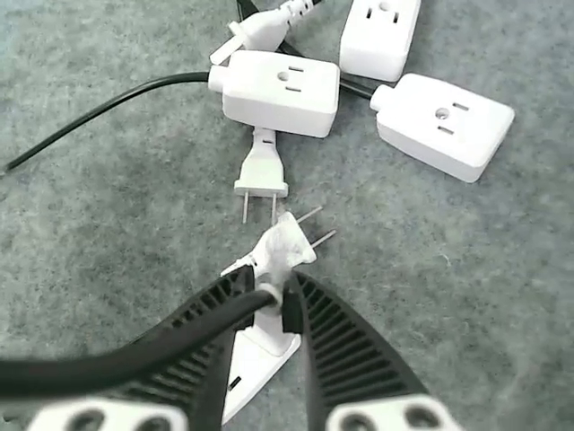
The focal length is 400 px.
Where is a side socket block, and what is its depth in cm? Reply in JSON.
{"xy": [443, 125], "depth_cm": 16.7}
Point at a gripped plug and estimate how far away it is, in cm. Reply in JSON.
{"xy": [289, 243], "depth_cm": 16.7}
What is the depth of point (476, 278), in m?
0.176
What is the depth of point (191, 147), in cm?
20.0
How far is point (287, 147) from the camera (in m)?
0.195
